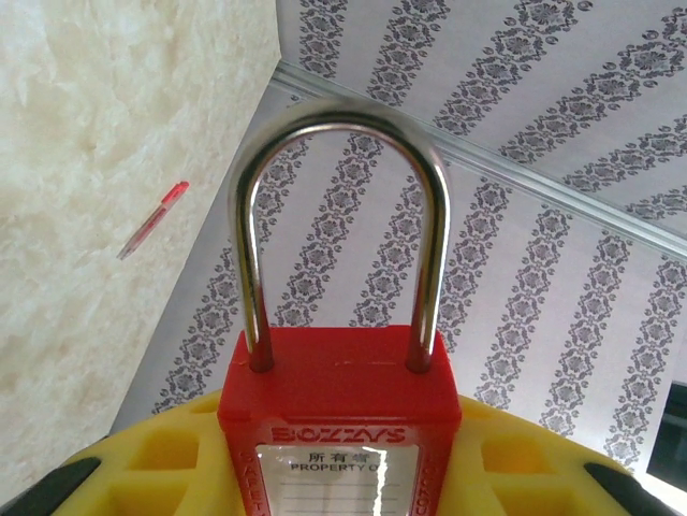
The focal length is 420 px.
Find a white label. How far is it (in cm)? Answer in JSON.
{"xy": [325, 481], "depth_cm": 8.3}
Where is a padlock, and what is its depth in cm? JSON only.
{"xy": [339, 418], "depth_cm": 7.5}
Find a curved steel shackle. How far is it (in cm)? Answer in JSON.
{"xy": [366, 117], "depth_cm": 6.4}
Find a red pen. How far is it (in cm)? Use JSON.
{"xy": [167, 201], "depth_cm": 52.3}
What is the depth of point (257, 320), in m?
0.081
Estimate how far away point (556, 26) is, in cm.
48.9
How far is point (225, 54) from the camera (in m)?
0.523
